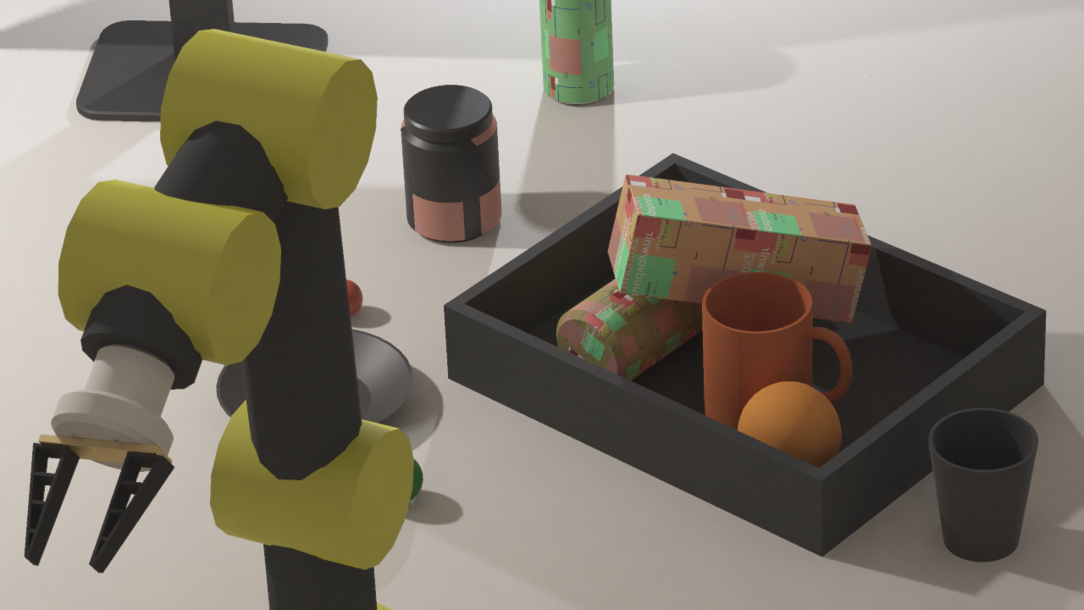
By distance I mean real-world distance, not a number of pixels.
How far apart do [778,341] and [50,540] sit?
2.000 feet

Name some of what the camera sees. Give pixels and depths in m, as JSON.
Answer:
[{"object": "cup", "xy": [982, 480], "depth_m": 3.378}, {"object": "mug", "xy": [760, 341], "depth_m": 3.520}]

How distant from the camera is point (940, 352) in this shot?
3.672 metres

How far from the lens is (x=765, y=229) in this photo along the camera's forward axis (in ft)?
11.750

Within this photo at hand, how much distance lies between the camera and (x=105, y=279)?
2941mm

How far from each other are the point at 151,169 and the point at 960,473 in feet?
3.072

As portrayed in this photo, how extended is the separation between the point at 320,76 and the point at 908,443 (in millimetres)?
728

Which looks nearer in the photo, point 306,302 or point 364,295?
point 306,302

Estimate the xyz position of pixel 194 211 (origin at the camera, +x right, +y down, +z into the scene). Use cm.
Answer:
(-23.5, -6.3, 294.6)

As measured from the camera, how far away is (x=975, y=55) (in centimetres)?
407.6

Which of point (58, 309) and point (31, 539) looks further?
point (58, 309)

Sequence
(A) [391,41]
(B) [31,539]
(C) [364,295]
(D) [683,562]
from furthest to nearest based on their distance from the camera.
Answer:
(A) [391,41], (C) [364,295], (D) [683,562], (B) [31,539]

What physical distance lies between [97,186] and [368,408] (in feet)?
2.293

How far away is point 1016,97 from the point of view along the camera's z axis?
4.011 meters

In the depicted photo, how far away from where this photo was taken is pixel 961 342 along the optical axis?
3.659 metres

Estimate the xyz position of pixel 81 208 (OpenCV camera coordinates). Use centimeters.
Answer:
(-31.3, -6.5, 295.9)

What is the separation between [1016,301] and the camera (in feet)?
11.824

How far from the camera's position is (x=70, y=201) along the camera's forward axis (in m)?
3.929
